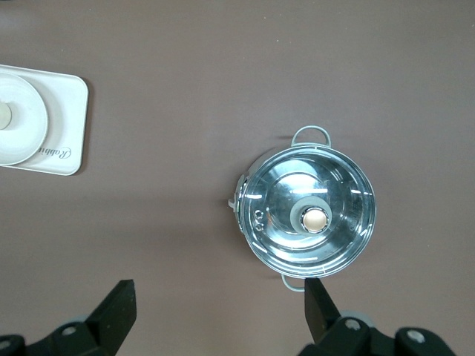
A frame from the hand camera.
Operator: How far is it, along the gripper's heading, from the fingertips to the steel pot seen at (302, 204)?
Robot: about 0.314m
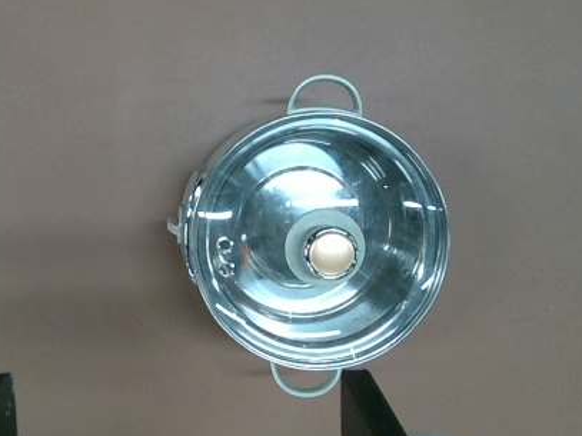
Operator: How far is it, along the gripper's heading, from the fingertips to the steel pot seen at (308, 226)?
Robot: about 0.313m
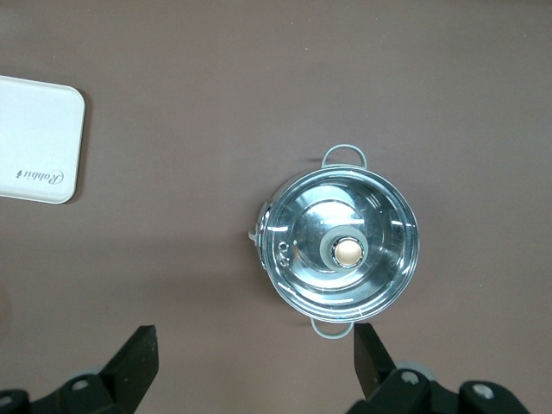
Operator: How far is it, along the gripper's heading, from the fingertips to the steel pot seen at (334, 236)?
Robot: about 0.311m
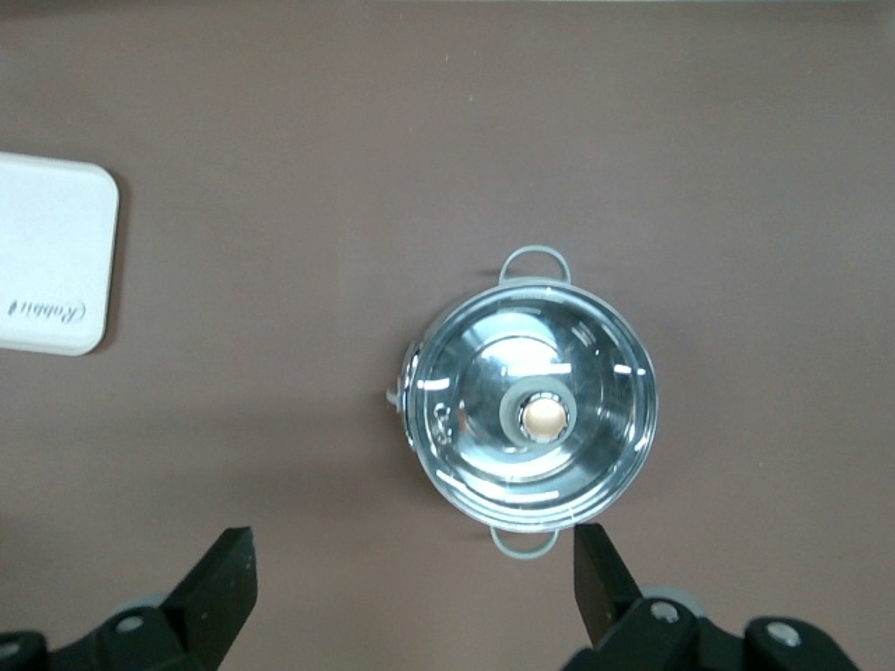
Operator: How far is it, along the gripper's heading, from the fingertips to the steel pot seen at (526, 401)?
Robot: about 0.308m
